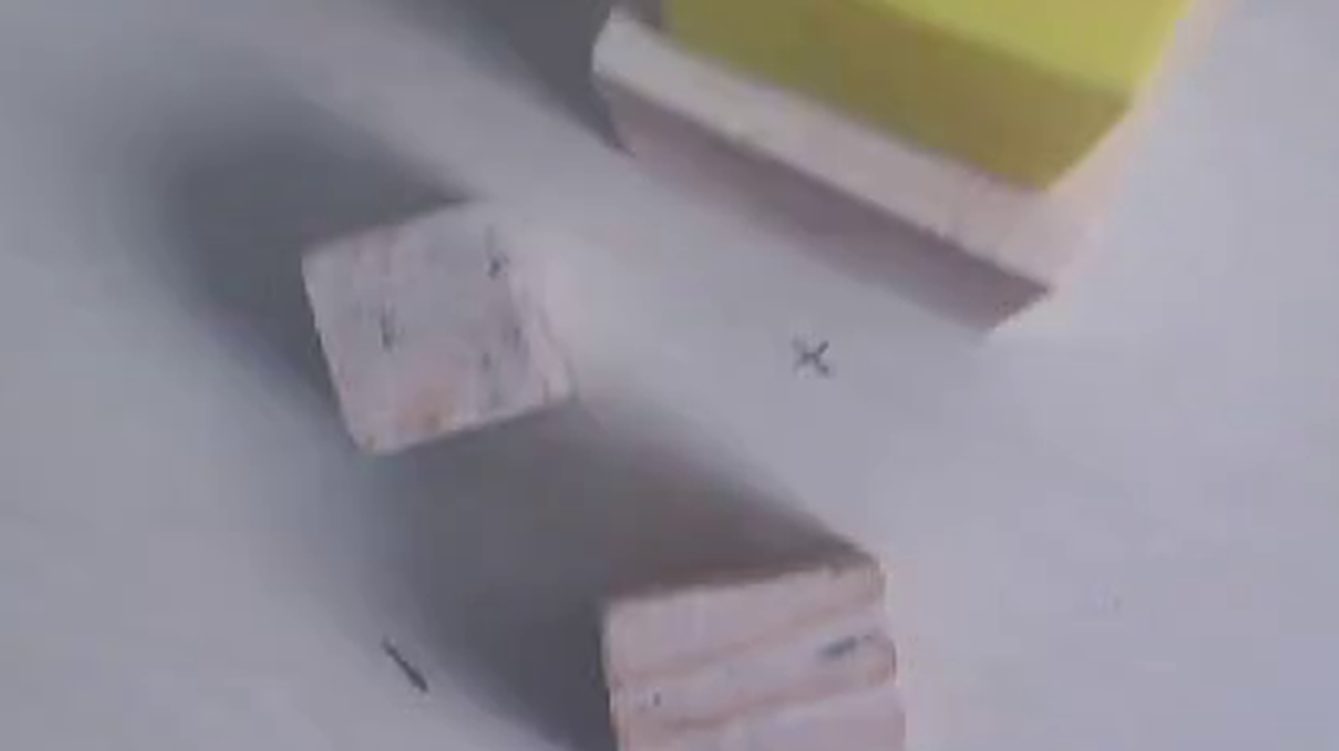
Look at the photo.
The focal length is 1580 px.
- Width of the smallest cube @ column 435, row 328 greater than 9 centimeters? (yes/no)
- No.
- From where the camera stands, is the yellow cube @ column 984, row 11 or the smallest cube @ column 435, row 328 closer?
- The yellow cube.
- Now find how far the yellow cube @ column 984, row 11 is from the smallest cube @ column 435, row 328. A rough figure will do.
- 13 centimeters.
